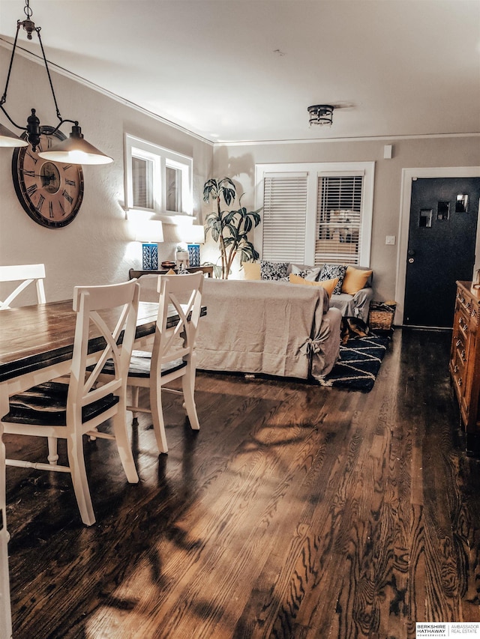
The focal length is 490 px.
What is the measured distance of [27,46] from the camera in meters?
3.85

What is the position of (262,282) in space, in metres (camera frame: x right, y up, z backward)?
(0.19, 0.30, -4.06)

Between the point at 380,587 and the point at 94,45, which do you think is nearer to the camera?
the point at 380,587

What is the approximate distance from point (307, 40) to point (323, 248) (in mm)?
4005

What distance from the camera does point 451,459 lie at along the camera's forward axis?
2689 mm

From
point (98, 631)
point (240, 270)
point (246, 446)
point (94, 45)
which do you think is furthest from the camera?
point (240, 270)

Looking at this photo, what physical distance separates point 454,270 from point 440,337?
1077 millimetres

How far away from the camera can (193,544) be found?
1.90 metres

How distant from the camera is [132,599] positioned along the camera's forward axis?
1.60 metres

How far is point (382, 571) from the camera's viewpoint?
5.73 feet

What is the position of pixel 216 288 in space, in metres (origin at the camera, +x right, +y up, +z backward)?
(-0.20, 0.26, -4.14)

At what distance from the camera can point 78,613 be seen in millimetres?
1525

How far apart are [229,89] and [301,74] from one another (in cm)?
80

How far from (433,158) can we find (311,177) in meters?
1.69

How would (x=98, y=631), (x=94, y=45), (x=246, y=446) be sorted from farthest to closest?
(x=94, y=45)
(x=246, y=446)
(x=98, y=631)

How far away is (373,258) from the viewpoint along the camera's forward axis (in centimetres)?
719

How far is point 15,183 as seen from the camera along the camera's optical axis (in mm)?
3881

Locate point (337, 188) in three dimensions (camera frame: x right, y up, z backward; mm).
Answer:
(1432, 1920, -7242)

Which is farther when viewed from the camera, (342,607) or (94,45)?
(94,45)

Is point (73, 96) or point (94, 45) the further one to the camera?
point (73, 96)

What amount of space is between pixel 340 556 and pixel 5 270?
244 cm

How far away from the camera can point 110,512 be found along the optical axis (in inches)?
82.8

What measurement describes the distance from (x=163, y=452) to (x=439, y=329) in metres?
5.32
